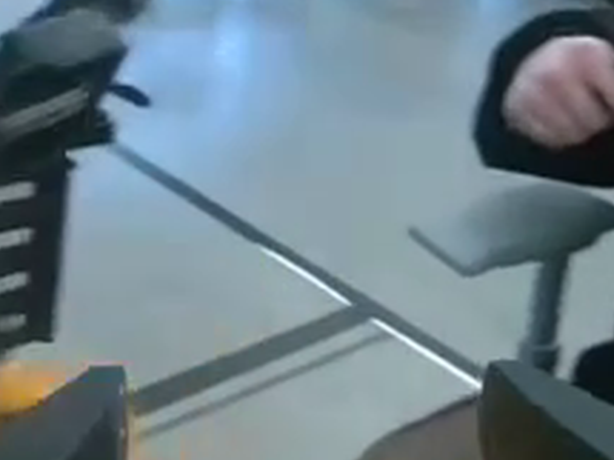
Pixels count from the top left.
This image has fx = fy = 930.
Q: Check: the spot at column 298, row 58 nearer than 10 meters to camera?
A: yes
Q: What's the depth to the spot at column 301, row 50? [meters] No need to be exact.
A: 4.43 meters
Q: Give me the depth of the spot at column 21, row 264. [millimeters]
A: 761 millimeters
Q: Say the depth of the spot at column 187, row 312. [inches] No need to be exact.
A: 85 inches
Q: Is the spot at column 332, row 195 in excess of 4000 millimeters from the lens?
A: no
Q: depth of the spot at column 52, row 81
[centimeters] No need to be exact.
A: 26 centimeters
